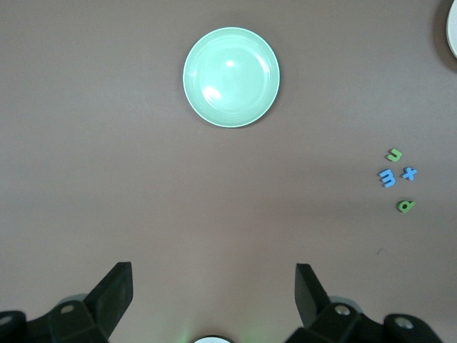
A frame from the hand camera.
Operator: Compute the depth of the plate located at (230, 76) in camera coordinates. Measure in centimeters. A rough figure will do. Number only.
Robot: 59
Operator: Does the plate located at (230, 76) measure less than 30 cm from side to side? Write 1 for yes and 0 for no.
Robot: 1
